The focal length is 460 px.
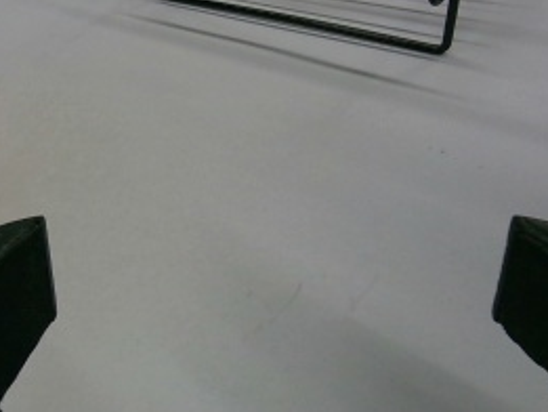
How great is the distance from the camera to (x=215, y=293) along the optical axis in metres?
0.160

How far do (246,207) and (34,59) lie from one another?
202 millimetres

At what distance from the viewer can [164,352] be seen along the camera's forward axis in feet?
0.489

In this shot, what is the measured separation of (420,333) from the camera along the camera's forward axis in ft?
0.468

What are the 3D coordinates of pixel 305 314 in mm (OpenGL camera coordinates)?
(10, -35, -151)

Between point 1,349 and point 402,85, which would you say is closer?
point 1,349

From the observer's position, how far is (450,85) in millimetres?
209

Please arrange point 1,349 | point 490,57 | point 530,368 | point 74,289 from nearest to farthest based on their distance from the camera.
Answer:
1. point 1,349
2. point 530,368
3. point 74,289
4. point 490,57

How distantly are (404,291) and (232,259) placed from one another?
60mm

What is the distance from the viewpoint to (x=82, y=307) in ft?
0.536

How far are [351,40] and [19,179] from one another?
0.183 m

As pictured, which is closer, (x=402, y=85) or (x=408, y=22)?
(x=402, y=85)

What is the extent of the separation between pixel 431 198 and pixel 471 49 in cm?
9.4

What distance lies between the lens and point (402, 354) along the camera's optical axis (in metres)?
0.139

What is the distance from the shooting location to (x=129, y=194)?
0.643ft

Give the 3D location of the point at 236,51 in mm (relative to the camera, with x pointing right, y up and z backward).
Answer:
(-21, 86, -253)

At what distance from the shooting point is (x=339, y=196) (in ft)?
0.588

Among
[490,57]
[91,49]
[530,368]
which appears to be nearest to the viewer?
[530,368]

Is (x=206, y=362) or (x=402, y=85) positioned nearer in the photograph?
(x=206, y=362)

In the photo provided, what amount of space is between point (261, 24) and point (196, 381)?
0.671ft

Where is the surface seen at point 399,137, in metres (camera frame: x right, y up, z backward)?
(0.052, 0.028, -0.194)

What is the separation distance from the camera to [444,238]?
0.162m

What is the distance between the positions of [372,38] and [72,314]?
0.635ft
